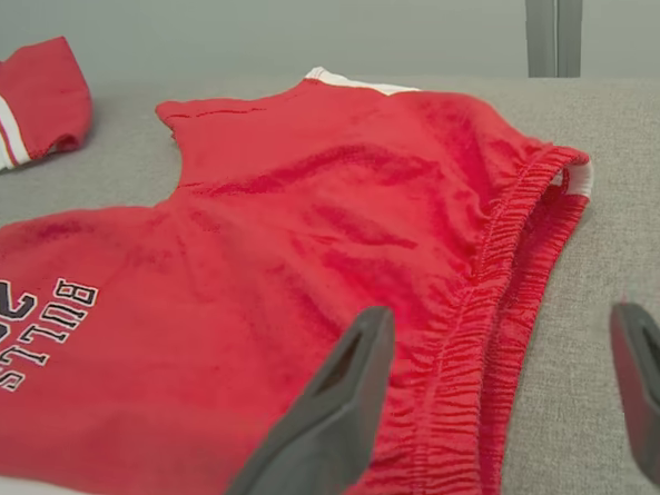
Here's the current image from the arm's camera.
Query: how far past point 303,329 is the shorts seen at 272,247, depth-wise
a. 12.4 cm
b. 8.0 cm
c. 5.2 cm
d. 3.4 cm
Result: d.
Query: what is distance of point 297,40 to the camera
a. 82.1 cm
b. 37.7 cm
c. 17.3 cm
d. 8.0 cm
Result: a.
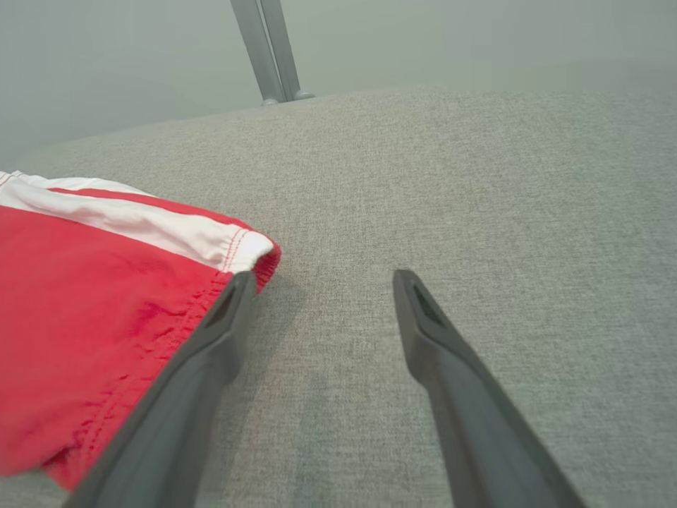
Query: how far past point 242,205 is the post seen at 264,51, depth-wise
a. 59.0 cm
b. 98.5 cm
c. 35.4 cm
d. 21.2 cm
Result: c.
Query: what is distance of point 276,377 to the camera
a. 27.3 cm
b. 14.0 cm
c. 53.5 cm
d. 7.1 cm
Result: b.
